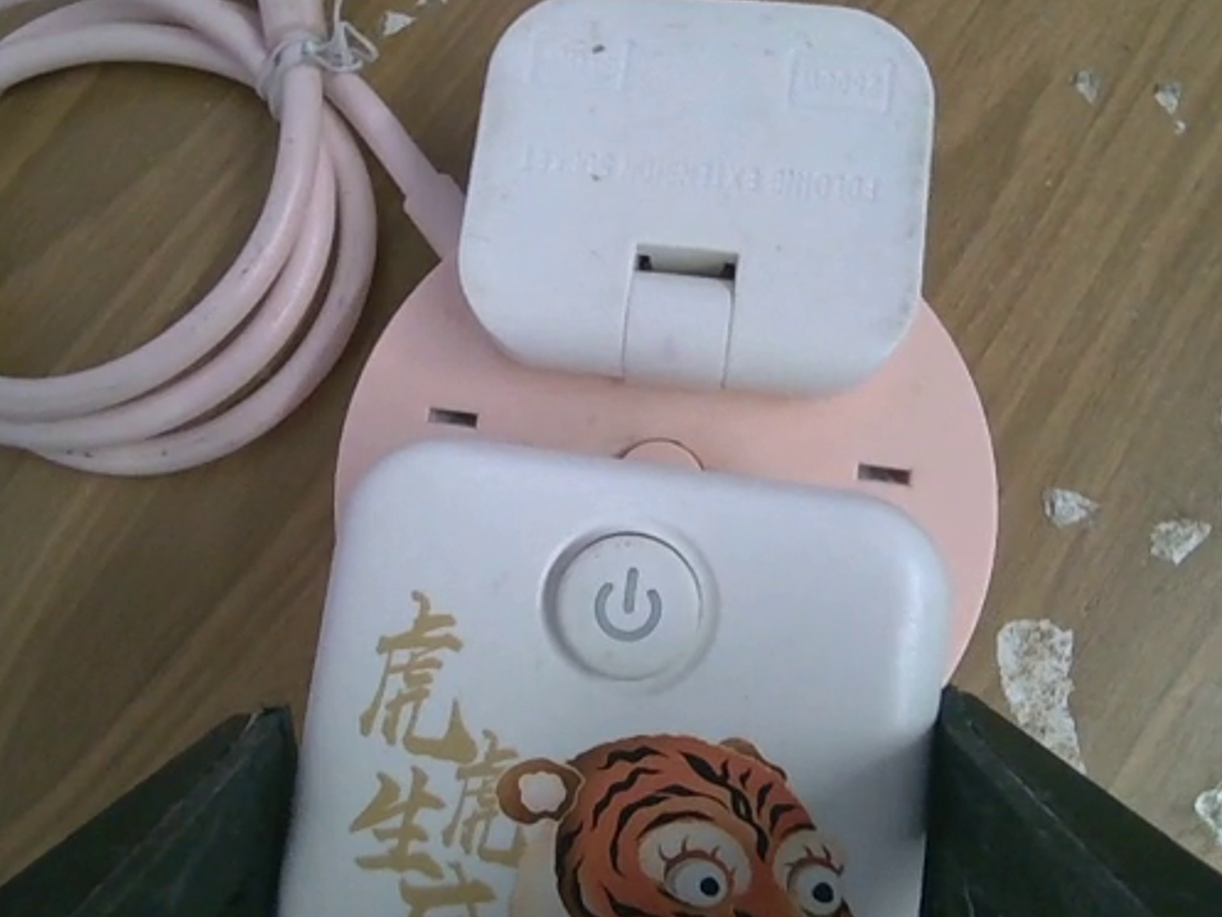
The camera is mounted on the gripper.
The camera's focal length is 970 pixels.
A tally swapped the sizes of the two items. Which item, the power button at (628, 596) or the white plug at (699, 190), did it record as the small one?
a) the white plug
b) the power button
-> a
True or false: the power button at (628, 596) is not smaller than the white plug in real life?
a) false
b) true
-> a
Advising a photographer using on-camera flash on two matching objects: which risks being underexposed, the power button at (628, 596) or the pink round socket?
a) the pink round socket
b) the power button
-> a
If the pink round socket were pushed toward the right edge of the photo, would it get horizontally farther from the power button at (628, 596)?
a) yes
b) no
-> a
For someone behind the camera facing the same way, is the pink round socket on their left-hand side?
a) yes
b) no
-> b
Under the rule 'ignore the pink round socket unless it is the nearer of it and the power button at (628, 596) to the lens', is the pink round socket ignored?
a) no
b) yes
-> b
